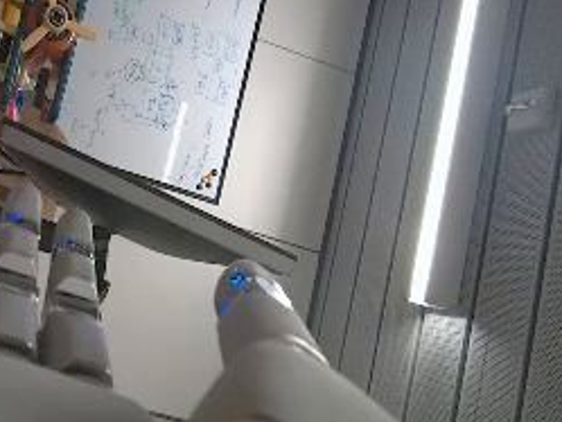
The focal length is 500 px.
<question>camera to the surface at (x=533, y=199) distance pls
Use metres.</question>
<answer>Approx. 1.83 metres.</answer>
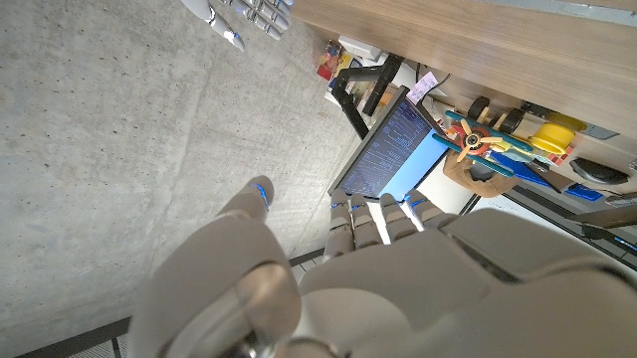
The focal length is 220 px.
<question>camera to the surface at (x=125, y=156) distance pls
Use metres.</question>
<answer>Approx. 0.80 metres.</answer>
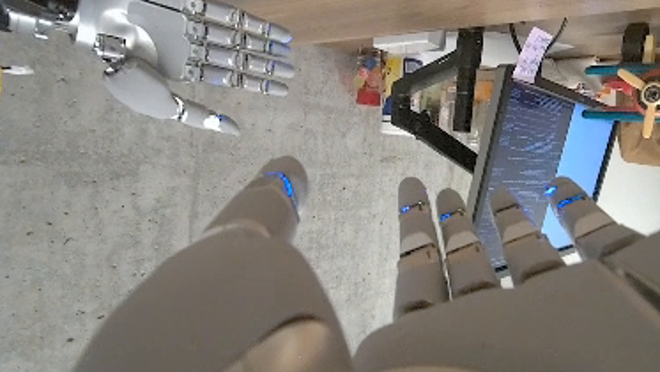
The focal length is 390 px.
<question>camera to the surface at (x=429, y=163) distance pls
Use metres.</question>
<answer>Approx. 1.57 metres.</answer>
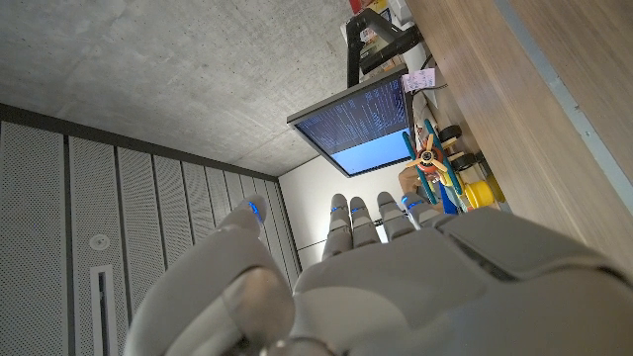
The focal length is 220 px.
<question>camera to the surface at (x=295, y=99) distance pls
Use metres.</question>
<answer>Approx. 1.52 metres.</answer>
